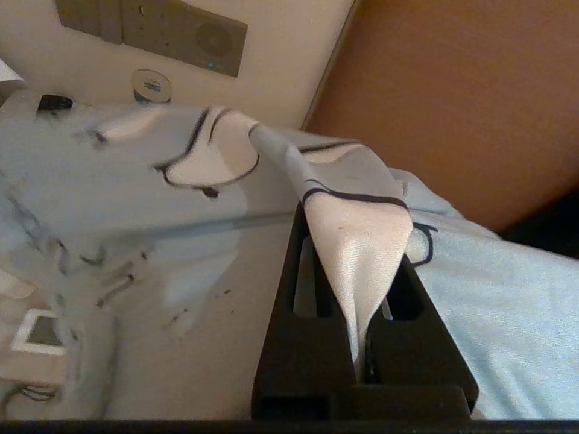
### Estimate how far from the lens the point at x=306, y=56 is.
A. 28.9 centimetres
B. 14.4 centimetres
C. 58.0 centimetres
D. 7.2 centimetres
C

### Estimate the distance that separates the point at x=476, y=184 and the point at x=306, y=56.
A. 52.0 centimetres
B. 36.8 centimetres
B

### How far from the camera would you say the point at x=524, y=59 is?
A. 23.3 centimetres
B. 50.0 centimetres
C. 10.8 centimetres
B

### What is the direct line distance between the point at x=38, y=64 and the point at x=50, y=64?
2.1 centimetres

### Estimate depth: the point at x=216, y=66.
A. 94.5 centimetres
B. 60.9 centimetres
C. 39.3 centimetres
B

### how far away is the point at x=476, y=184 from the camera in this shot
A. 135.4 centimetres
B. 548.3 centimetres
C. 272.5 centimetres
D. 67.3 centimetres
D

